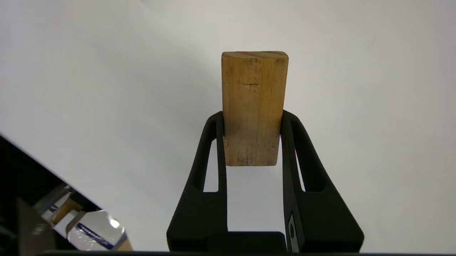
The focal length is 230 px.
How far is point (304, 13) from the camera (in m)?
0.255
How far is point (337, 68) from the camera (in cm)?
26.8
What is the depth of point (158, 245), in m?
0.293
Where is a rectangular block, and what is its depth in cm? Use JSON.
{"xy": [254, 106], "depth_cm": 12.0}
